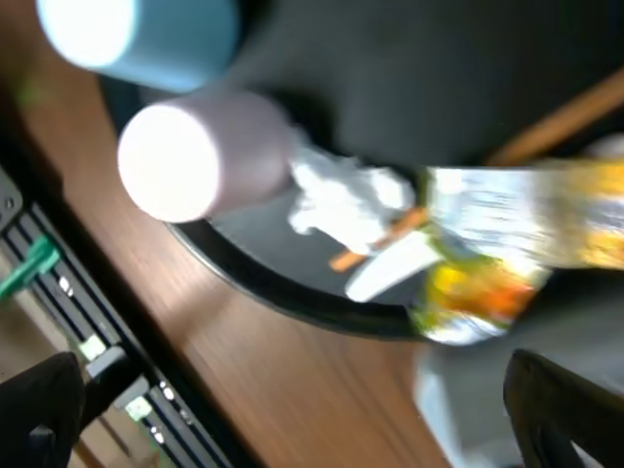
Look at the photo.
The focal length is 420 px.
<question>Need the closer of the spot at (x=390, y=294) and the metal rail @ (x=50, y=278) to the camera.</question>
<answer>The spot at (x=390, y=294) sits closer.</answer>
